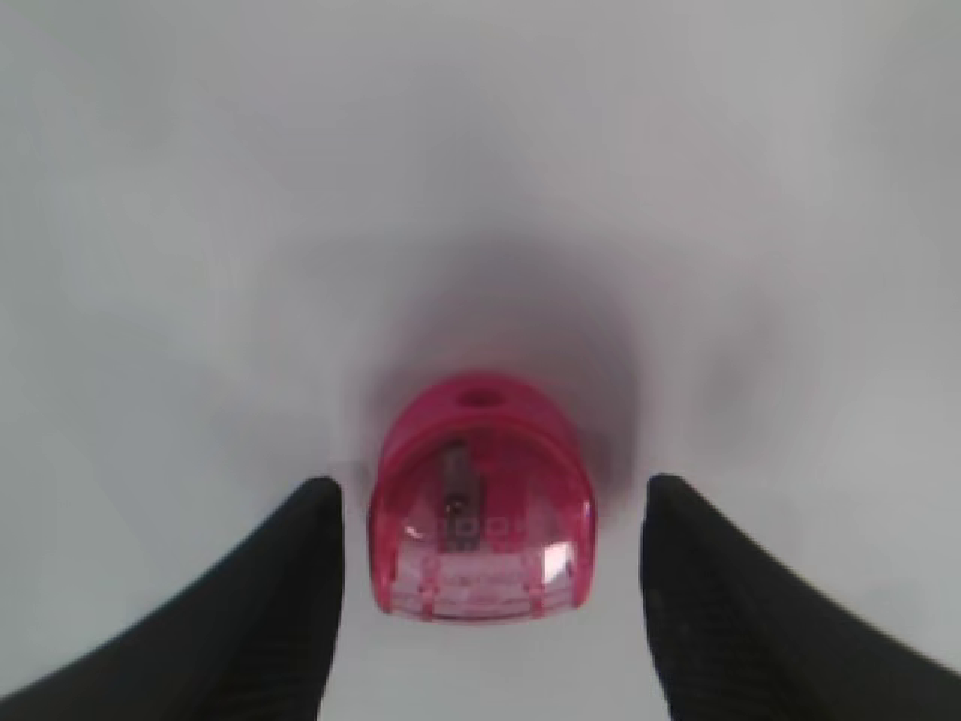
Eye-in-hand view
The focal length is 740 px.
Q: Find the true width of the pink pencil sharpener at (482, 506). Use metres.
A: Approx. 0.034 m.
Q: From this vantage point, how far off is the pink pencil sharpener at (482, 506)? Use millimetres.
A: Approx. 115 mm.
